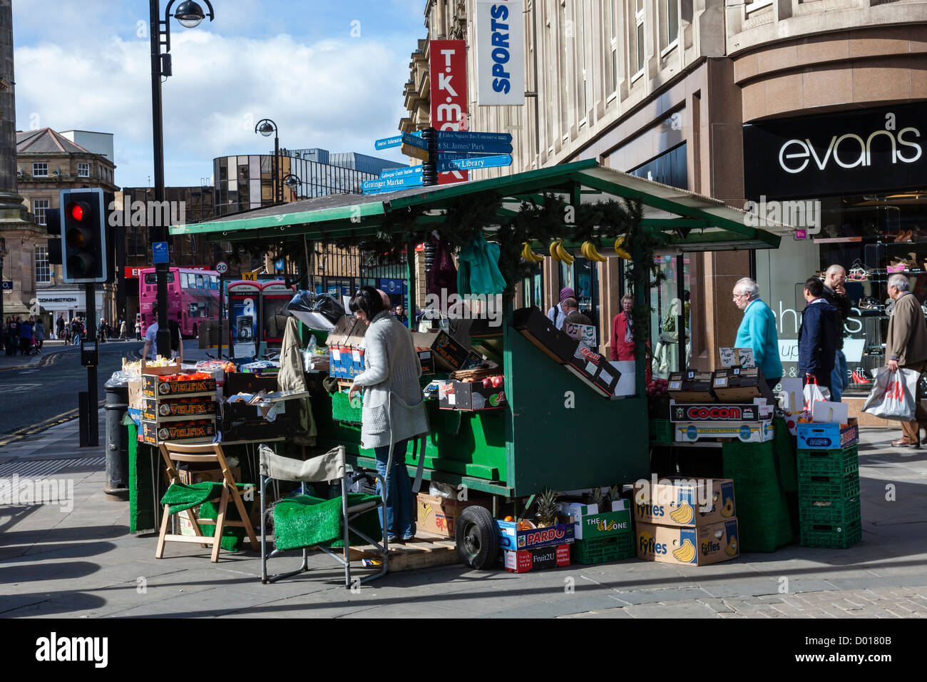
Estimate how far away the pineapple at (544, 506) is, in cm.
720.7
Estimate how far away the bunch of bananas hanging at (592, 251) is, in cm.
869.5
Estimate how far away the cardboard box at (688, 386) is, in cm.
783.6
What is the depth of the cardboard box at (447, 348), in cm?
836.7
